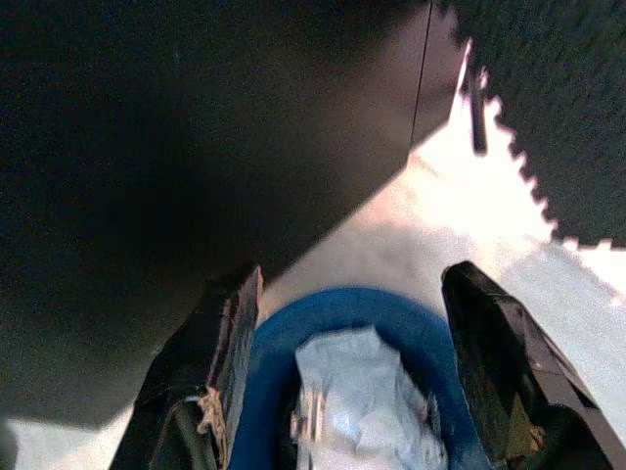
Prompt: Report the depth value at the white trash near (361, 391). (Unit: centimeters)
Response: Around 48.4 cm.

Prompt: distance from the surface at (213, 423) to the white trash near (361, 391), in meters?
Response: Around 0.455 m.

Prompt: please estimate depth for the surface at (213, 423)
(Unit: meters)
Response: Around 0.067 m.

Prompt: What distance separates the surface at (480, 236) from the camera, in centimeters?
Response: Around 71.6 cm.

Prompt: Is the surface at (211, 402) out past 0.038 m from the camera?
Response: Yes.

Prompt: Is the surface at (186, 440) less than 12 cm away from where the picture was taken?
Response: Yes.

